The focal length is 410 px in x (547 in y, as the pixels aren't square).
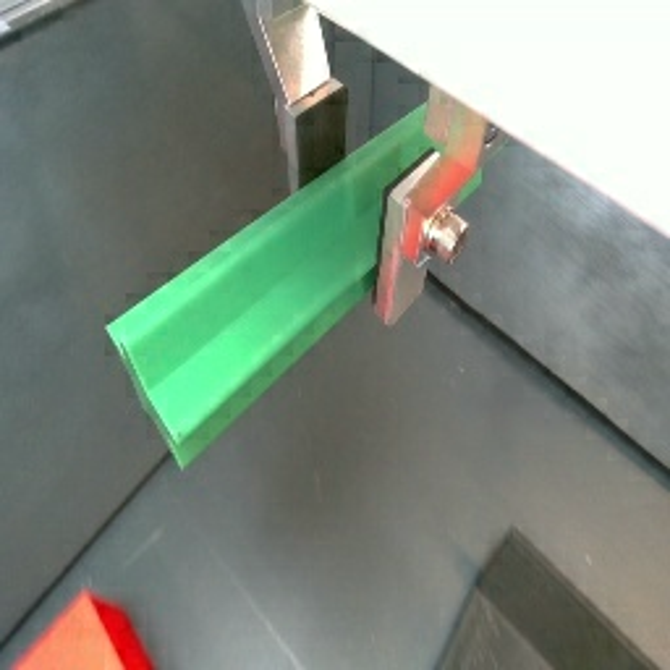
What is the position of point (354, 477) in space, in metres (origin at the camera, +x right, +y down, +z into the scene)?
(0.020, 0.077, 0.303)

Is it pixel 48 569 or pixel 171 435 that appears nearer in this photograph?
pixel 171 435

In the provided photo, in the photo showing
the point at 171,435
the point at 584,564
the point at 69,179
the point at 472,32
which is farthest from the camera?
the point at 584,564

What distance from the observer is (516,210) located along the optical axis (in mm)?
338

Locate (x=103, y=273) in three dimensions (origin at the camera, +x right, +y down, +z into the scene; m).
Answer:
(-0.147, -0.032, 0.268)

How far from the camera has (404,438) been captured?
1.038ft

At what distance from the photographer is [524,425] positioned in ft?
1.063

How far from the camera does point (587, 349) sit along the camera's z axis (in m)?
0.321

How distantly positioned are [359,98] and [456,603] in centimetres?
32.2

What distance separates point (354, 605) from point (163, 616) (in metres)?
0.123

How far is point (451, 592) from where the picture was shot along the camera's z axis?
0.893 ft

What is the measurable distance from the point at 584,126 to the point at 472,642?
0.858ft

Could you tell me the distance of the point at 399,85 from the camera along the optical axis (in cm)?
37.4

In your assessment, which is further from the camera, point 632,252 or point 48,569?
point 632,252

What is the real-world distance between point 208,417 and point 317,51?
0.318 ft

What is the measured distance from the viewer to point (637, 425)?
31.0 cm

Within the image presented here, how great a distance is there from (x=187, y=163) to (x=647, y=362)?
0.358 metres

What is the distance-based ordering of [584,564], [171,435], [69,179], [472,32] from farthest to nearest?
[584,564] > [69,179] > [171,435] > [472,32]

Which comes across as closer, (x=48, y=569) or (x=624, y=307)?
(x=48, y=569)

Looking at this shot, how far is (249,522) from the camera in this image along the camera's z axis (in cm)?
28.7

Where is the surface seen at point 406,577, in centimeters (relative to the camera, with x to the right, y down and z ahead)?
(5.4, 12.1, 27.6)

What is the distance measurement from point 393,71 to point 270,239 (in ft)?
1.015

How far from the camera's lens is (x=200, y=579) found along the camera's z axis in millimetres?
271
